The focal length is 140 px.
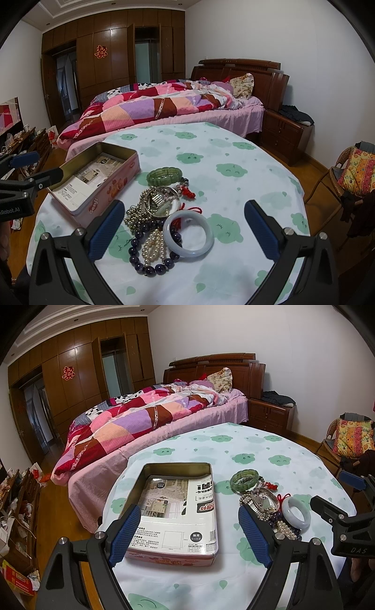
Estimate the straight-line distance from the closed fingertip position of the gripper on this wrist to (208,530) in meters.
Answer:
0.116

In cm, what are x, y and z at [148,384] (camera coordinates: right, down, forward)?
(-98.3, -201.8, 302.1)

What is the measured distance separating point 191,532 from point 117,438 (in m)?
0.780

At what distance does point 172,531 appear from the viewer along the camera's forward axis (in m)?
0.223

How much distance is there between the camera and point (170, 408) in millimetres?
1067

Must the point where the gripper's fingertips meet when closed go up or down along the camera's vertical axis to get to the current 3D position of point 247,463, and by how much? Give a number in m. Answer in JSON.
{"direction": "up", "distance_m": 0.042}

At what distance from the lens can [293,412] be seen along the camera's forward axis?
52.16 inches

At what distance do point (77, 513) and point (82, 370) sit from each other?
2.944 m

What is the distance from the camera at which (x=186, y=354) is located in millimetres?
2100

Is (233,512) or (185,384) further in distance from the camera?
(185,384)

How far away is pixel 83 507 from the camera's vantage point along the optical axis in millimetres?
675

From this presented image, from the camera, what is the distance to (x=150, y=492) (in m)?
0.301

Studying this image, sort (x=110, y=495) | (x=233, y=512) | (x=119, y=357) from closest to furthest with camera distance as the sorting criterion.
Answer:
(x=233, y=512) → (x=110, y=495) → (x=119, y=357)

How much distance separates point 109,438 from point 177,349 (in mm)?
2552

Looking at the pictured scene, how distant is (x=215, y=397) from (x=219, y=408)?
125mm

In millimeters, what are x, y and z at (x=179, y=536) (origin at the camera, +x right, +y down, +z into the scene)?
(-16, 112, 215)

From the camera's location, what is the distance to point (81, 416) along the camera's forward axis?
1414 mm

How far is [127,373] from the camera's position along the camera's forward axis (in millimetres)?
2573

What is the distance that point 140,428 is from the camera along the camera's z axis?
2.911ft

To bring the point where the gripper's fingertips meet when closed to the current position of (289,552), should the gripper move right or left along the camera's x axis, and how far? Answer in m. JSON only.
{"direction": "right", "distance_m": 0.052}

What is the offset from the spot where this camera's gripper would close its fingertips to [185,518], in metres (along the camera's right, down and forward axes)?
(-0.006, 0.057, 0.113)

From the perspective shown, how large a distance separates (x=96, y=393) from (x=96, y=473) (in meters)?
2.692

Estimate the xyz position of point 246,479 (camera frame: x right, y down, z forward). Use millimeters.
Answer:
(121, 26, 286)

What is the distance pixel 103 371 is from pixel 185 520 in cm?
310.5

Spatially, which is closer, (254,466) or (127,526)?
(127,526)

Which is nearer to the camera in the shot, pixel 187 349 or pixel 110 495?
pixel 110 495

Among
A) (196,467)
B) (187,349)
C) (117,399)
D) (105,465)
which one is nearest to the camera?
(196,467)
